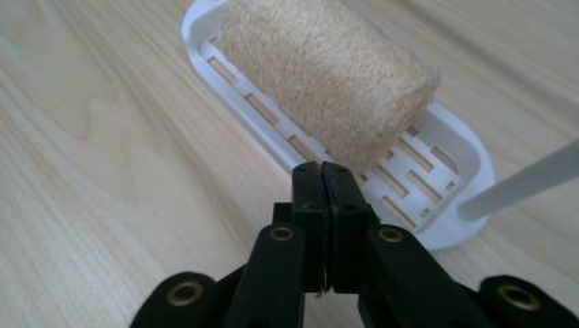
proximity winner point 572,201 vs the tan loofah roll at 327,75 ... The tan loofah roll at 327,75
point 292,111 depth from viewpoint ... 11.7cm
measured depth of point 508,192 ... 8.6cm
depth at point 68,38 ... 16.3cm
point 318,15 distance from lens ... 10.3cm
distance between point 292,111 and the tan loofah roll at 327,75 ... 2.2cm
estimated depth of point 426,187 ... 12.8cm
